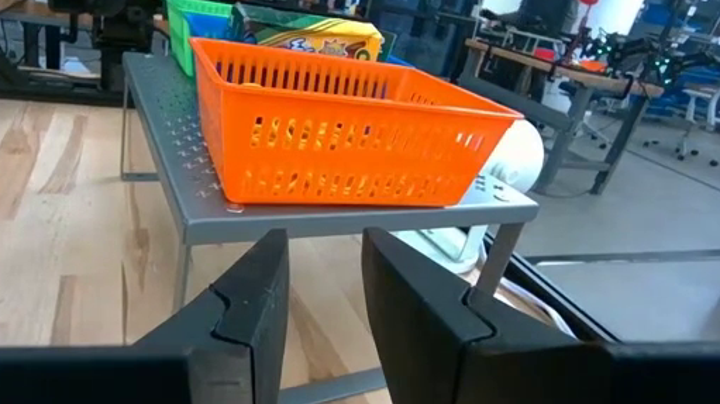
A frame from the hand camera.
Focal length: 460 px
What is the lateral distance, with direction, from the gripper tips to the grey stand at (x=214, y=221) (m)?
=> 0.04 metres left.
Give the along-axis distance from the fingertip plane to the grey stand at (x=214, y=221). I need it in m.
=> 0.08 metres.
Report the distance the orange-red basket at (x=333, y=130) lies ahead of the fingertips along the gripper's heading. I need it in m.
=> 0.10 metres.
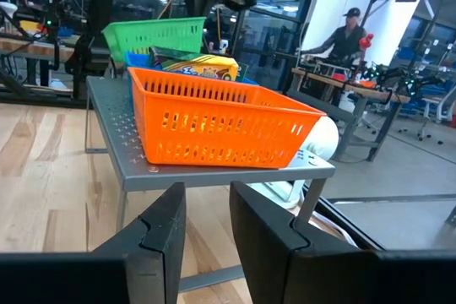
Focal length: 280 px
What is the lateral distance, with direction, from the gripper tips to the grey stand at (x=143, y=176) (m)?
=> 0.04 metres left.
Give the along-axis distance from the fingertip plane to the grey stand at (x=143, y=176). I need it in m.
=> 0.08 metres.
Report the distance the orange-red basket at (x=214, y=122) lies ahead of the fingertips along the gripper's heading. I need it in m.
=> 0.11 metres.
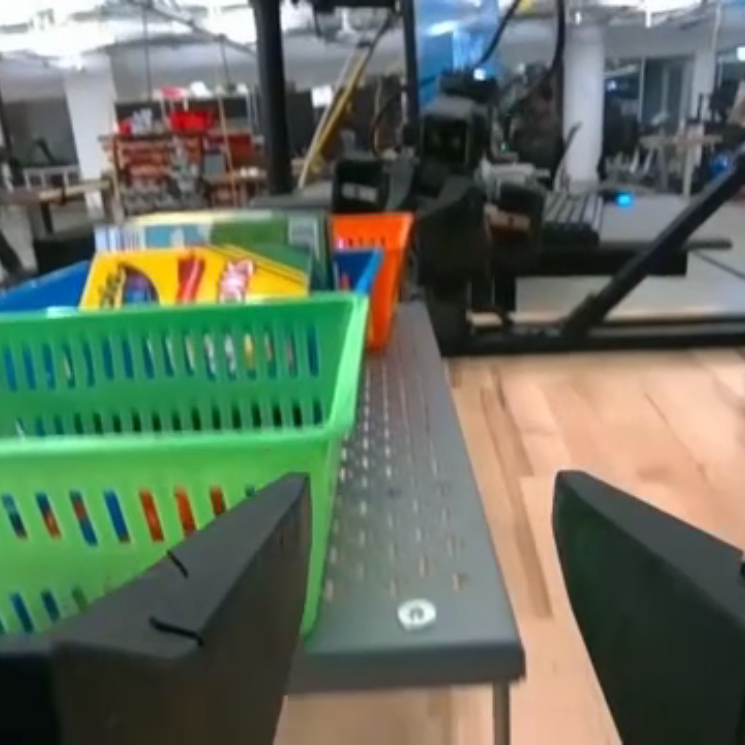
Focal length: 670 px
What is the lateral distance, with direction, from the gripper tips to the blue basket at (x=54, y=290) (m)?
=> 0.15 metres left.
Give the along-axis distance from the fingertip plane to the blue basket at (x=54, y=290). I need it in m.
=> 0.20 metres.
